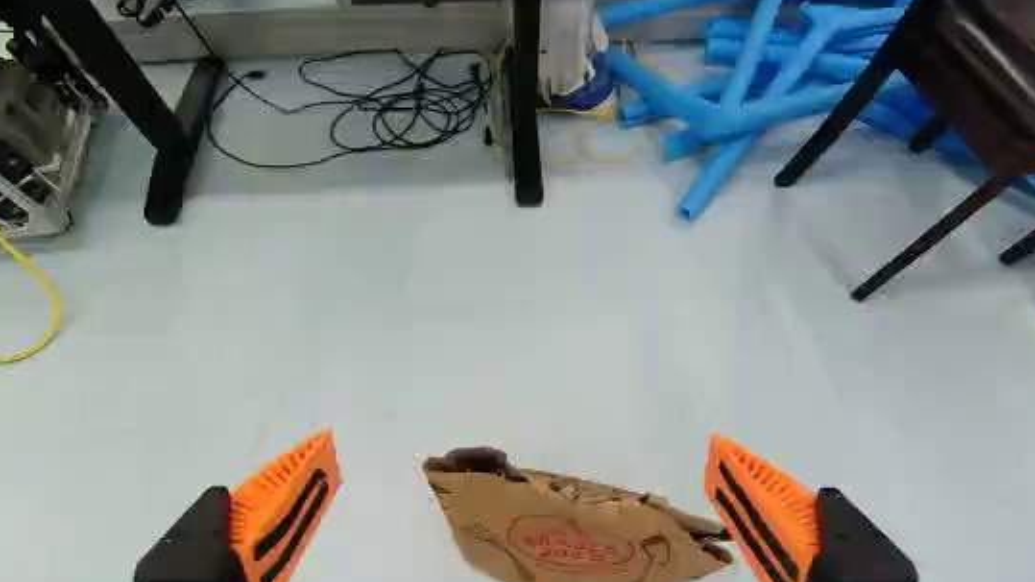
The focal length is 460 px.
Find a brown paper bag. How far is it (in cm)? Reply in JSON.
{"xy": [578, 540], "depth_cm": 60.6}
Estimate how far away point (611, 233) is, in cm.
108.7
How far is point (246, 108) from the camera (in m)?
1.238
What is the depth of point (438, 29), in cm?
129.6
